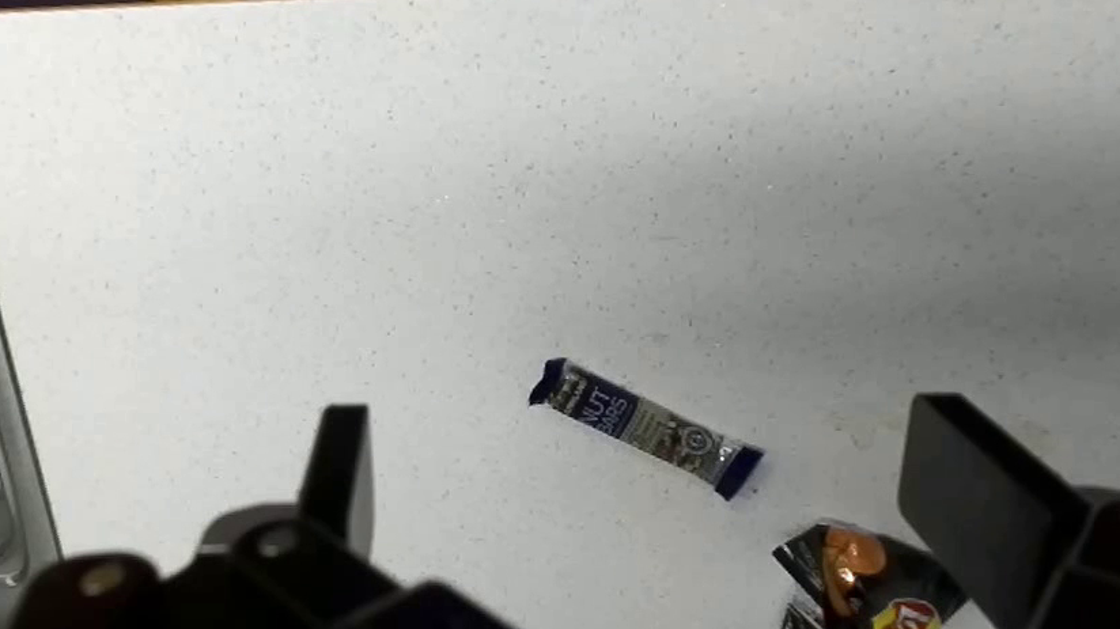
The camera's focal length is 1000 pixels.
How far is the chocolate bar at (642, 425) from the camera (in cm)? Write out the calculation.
True size ≈ 16.5 cm
Edge pixels: (541, 376), (749, 478)
Size in pixels = √((749 - 541)² + (478 - 376)²) = 232 px
Distance = focal length × true size / size in pixels = 1000 × 16.5 / 232 = 71.1 cm
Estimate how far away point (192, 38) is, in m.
0.70
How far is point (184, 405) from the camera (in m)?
0.82
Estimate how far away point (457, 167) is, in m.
0.68
